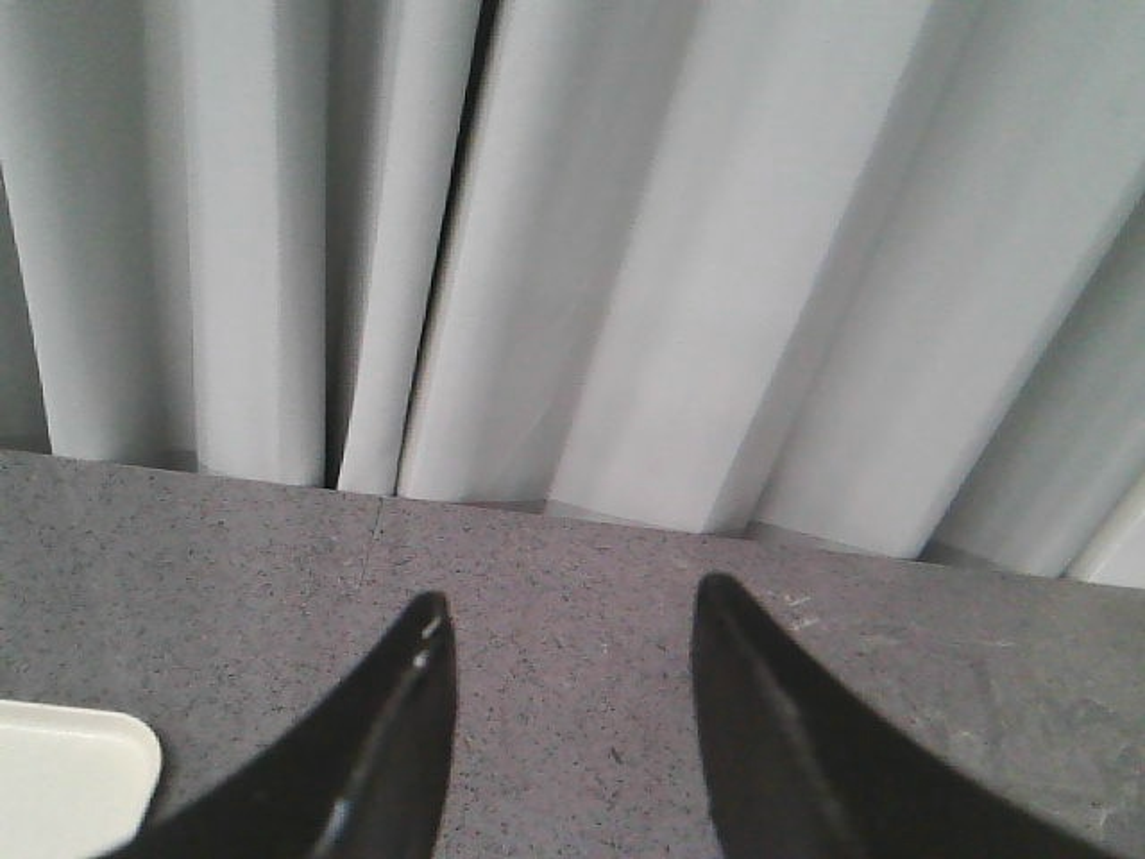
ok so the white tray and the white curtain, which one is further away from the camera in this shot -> The white curtain
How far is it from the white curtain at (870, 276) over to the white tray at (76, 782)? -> 0.548 m
